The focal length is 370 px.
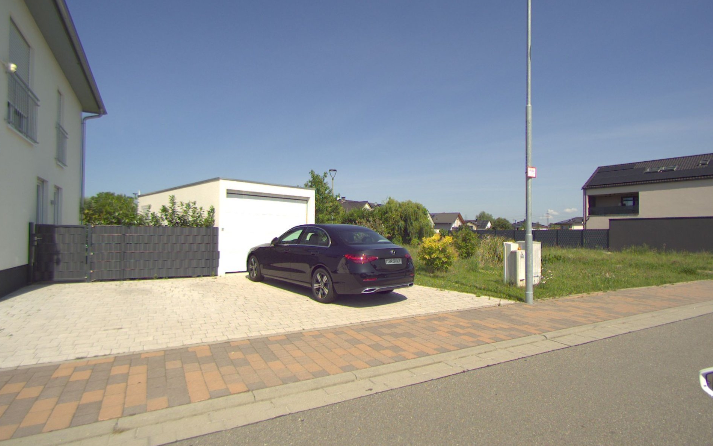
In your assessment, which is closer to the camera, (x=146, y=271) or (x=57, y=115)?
(x=146, y=271)

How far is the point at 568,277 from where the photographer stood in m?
10.2

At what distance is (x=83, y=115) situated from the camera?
44.8 feet

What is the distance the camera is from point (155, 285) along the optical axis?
26.7 feet

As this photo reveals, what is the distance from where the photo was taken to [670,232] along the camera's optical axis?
33379mm

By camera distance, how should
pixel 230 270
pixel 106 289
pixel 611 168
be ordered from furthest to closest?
pixel 611 168
pixel 230 270
pixel 106 289

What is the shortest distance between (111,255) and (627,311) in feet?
35.3

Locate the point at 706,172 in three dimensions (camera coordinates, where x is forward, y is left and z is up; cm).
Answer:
(3360, -3186, 442)

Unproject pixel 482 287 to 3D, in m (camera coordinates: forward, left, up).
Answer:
(8.56, -2.91, -1.42)

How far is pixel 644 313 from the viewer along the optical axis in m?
6.38

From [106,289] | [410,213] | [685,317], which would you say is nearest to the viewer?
[685,317]

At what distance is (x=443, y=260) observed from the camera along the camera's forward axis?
11.9m

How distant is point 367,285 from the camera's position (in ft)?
21.6

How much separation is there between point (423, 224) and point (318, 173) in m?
33.2

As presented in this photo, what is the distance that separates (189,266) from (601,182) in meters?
43.8

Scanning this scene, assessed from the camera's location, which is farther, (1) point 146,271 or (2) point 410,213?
(2) point 410,213

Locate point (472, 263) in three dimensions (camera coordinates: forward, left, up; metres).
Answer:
(12.43, -3.91, -1.31)

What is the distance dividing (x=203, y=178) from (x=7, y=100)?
4179 mm

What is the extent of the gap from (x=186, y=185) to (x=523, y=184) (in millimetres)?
9313

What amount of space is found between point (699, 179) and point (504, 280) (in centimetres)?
3755

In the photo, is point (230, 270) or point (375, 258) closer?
point (375, 258)

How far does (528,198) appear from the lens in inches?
289

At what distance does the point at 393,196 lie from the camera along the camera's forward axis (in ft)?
179
